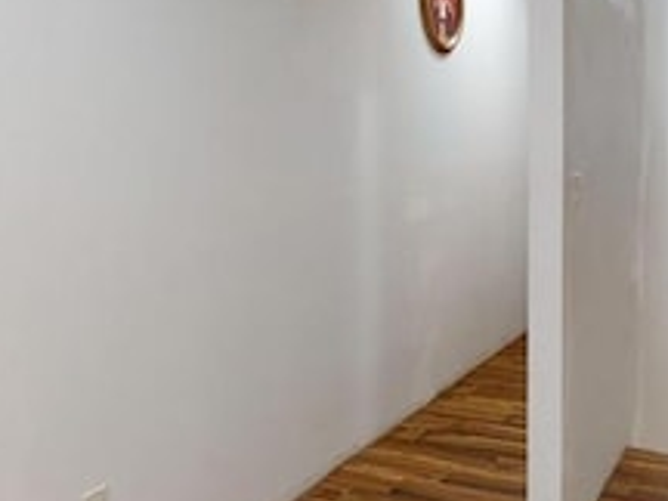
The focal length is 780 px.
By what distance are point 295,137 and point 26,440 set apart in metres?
1.16

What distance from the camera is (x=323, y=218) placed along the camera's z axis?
2854 millimetres

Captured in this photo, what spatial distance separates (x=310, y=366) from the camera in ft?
9.43

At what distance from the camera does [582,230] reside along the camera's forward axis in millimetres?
2325

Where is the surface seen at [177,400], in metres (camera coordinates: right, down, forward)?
(-0.39, 0.39, 2.36)

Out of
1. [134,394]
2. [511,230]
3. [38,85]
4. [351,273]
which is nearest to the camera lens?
[38,85]

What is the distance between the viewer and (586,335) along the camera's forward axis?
2406 millimetres

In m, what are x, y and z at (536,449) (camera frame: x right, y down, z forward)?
(0.60, 0.57, 2.27)

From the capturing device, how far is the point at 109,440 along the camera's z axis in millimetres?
2195

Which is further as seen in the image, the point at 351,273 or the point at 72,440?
the point at 351,273

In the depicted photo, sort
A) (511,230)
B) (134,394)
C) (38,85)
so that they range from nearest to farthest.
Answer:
(38,85)
(134,394)
(511,230)

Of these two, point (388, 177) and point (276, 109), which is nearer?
point (276, 109)

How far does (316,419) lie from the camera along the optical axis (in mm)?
2926

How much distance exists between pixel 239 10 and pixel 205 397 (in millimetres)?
1127

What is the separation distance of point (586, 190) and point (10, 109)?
1529mm

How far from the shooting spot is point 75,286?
2054 mm

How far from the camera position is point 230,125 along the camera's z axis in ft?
7.89

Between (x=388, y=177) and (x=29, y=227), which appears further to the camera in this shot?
(x=388, y=177)

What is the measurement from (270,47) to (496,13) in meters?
1.88

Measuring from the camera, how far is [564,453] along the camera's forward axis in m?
2.25

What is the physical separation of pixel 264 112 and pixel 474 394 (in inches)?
72.2

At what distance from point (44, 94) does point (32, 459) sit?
81 centimetres

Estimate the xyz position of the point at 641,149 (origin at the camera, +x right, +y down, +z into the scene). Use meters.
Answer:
(1.26, -0.40, 2.98)
